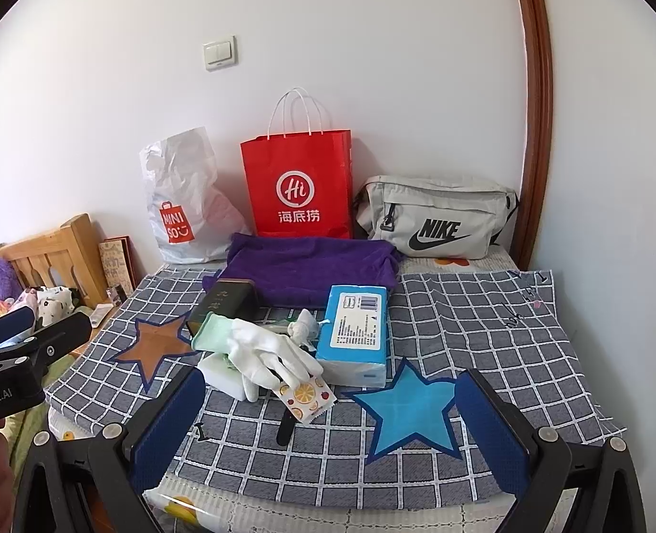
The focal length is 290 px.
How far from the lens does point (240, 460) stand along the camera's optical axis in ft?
0.92

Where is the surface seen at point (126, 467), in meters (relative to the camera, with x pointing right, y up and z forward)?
(-0.055, -0.053, 0.051)

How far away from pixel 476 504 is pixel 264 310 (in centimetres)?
45.7

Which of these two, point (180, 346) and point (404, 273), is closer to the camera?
point (180, 346)

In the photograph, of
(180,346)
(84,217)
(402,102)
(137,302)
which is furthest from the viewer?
(84,217)

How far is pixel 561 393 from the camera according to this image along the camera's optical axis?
296 millimetres

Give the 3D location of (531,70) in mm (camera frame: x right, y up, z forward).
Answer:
(517, 516, 491)

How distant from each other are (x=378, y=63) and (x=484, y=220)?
45.0 cm

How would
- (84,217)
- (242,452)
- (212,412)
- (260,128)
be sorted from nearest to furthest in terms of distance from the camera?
1. (242,452)
2. (212,412)
3. (260,128)
4. (84,217)

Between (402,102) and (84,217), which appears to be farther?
(84,217)

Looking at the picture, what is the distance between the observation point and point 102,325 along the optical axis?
0.77 meters

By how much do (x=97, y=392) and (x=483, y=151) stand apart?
99.0 centimetres

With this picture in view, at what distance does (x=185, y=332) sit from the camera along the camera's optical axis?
48.3 centimetres

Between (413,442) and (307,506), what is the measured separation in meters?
0.14

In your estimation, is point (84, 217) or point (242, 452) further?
point (84, 217)

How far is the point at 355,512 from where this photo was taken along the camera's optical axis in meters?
0.23

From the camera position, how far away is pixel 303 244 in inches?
26.82

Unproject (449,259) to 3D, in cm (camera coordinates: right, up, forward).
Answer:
(28.2, 1.8, 64.5)

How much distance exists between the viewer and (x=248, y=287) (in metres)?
0.49

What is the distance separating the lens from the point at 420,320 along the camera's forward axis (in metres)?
0.48

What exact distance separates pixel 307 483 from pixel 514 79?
3.051 ft

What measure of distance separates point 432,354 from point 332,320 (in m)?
0.16

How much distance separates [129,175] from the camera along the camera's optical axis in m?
0.77
